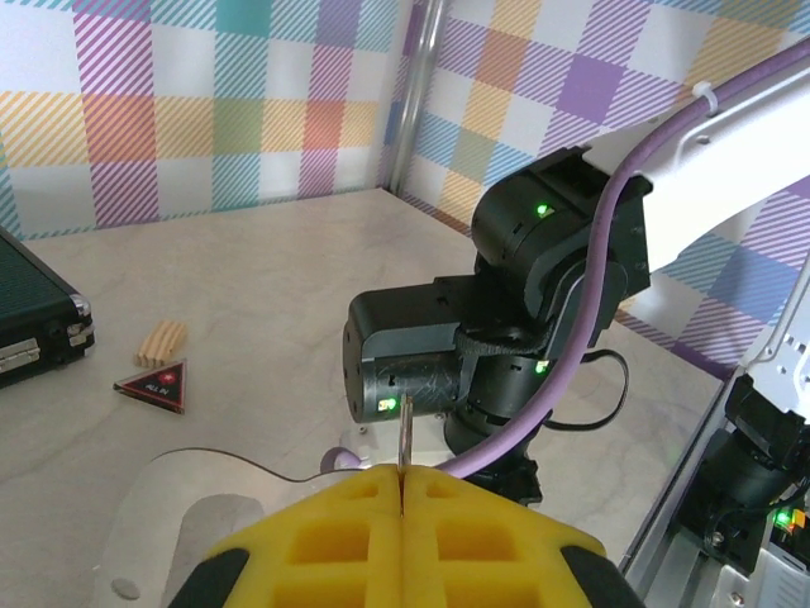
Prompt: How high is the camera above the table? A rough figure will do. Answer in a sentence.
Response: It's 0.35 metres up.

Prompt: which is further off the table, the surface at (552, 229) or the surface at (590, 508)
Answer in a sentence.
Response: The surface at (552, 229) is higher.

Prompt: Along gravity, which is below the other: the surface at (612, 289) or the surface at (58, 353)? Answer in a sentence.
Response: The surface at (58, 353) is lower.

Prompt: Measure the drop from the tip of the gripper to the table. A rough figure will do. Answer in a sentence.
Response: The drop is 0.28 metres.

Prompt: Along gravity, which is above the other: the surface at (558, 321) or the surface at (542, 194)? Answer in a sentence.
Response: The surface at (542, 194) is higher.

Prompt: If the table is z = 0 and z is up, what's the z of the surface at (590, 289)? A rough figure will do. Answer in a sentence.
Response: Its height is 0.27 metres.

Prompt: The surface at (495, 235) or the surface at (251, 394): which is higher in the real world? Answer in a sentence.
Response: The surface at (495, 235) is higher.

